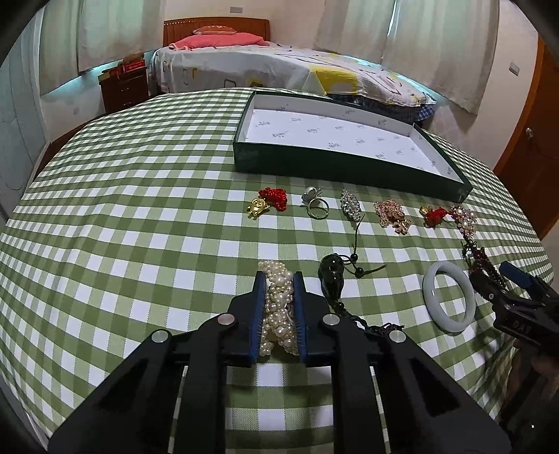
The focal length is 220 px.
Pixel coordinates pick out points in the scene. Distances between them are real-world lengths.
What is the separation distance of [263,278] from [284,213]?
83mm

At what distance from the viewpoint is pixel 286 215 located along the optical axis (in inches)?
7.20

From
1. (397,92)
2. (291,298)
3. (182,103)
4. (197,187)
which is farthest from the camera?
(397,92)

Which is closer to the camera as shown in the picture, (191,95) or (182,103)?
(182,103)

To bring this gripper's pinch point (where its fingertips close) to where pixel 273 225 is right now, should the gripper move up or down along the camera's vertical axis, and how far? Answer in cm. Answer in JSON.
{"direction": "up", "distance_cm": 3.4}

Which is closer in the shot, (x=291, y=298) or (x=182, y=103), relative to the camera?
(x=291, y=298)

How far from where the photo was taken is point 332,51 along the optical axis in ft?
5.062

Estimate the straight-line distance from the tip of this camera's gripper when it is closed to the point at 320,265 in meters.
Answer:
0.033

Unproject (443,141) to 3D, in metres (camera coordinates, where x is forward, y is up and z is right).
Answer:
(0.444, 0.236, 0.462)

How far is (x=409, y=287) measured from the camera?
0.146m

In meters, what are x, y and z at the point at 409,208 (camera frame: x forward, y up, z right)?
(0.213, 0.019, 0.148)

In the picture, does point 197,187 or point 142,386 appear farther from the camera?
point 197,187

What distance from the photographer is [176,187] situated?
0.630 ft

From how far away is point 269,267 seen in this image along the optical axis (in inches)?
5.07

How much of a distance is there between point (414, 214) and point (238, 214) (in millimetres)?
188

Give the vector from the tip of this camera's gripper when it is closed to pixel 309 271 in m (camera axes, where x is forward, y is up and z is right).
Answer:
(0.019, 0.002, 0.021)

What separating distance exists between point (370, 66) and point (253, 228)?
1.864 meters

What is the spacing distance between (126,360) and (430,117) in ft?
6.621

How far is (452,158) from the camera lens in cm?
37.5

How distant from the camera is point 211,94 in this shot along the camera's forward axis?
15.33 inches

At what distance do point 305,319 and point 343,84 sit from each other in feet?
2.336

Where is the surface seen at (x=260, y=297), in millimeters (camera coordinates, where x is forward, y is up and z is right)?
(94, -33, -9)

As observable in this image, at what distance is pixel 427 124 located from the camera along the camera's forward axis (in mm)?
1333

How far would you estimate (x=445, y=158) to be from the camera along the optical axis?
0.896 feet

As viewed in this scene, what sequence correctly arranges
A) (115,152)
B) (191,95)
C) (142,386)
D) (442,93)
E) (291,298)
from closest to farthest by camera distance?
(142,386), (291,298), (115,152), (191,95), (442,93)

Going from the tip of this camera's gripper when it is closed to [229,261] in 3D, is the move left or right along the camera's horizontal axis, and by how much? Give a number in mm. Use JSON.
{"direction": "left", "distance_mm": 35}

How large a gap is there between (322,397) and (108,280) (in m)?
0.166
